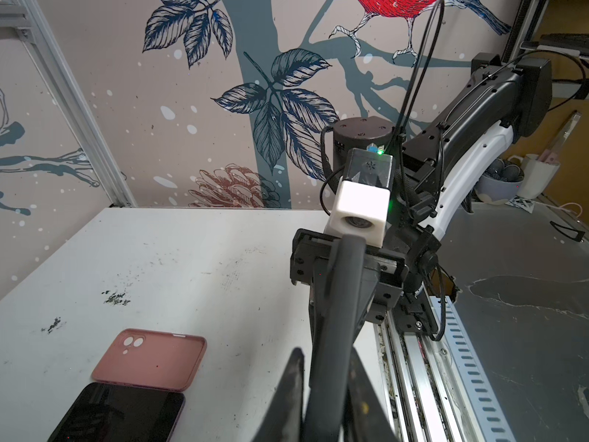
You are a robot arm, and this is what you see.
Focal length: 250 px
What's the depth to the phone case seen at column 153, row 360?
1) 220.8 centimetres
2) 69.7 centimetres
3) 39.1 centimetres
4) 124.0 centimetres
3)
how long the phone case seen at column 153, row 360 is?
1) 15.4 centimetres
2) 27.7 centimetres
1)
